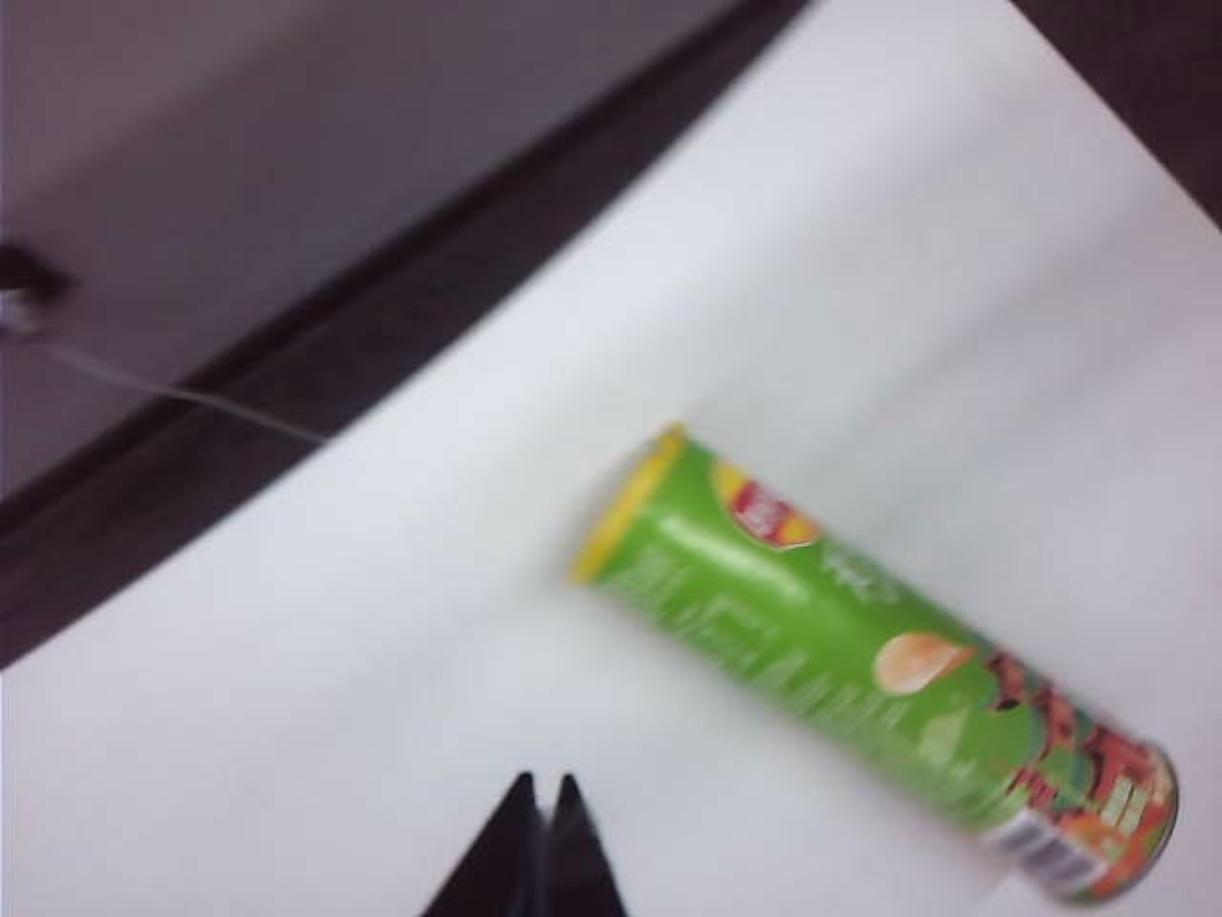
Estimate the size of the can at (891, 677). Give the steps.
Physical size ~ 20.6 cm
Endpoints: (619, 496), (1157, 855)
Size in pixels = sqrt((1157 - 619)**2 + (855 - 496)**2) = 647 px
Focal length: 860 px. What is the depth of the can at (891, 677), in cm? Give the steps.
Depth = focal length * physical size / size in pixels = 860 * 20.6 / 647 = 27.4 cm
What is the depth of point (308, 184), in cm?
79.5
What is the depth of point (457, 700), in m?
0.325
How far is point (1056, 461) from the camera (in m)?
0.355
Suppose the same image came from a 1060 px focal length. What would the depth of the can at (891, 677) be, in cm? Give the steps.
Depth = focal length * physical size / size in pixels = 1060 * 20.6 / 647 = 33.7 cm
